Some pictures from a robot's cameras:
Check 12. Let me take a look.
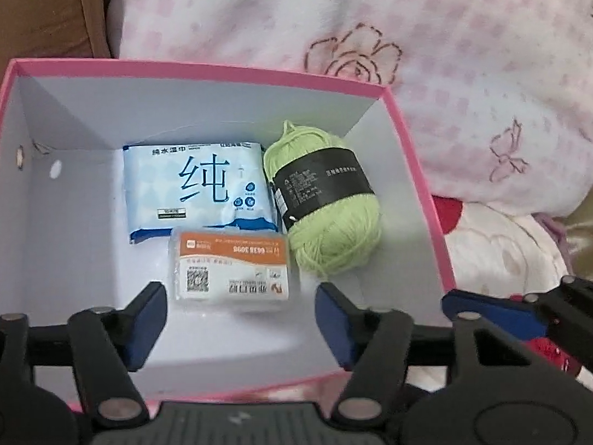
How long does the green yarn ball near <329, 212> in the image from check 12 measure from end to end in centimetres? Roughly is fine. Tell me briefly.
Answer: 12 centimeters.
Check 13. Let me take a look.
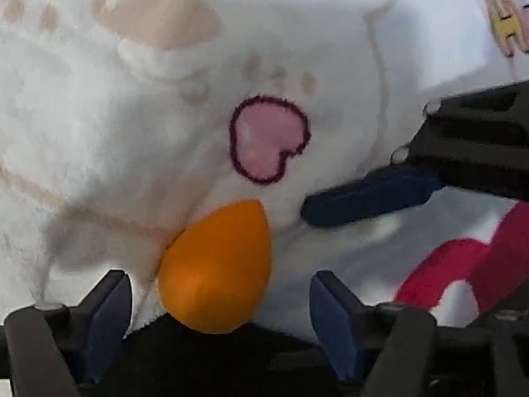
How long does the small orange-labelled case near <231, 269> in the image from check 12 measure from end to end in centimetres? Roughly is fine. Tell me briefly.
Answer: Somewhere around 8 centimeters.
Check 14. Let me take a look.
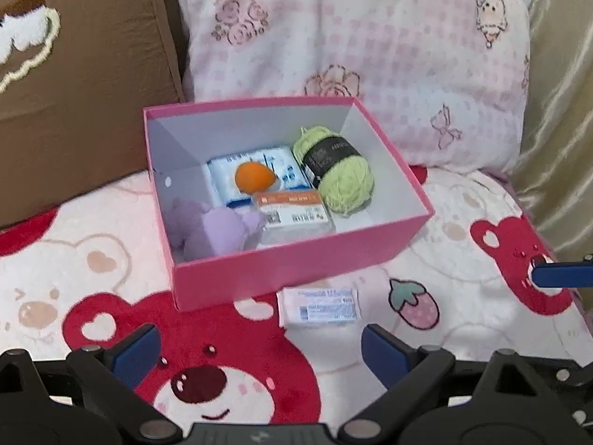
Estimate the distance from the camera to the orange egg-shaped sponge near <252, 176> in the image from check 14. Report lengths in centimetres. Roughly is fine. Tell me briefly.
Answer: Maybe 41 centimeters.
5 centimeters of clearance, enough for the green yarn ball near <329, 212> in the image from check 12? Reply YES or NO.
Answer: NO
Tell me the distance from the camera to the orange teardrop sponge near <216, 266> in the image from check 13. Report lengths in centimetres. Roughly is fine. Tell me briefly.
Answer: I'd say 18 centimeters.
